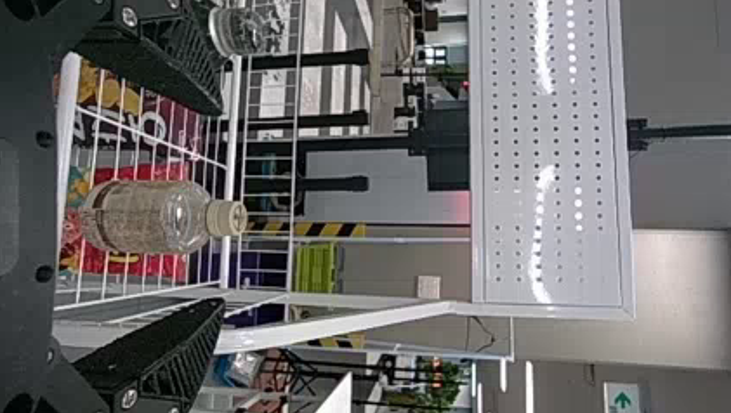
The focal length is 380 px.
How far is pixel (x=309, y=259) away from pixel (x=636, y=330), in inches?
About 67.2 in apart.
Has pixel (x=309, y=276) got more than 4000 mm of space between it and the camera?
Nope
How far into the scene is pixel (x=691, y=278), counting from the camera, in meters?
I'd estimate 1.866 m.
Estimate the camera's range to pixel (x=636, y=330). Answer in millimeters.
1893 mm or so.
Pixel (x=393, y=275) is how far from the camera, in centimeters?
Estimated at 212.0 cm.
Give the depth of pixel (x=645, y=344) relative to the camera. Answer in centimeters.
187.8 cm, roughly.
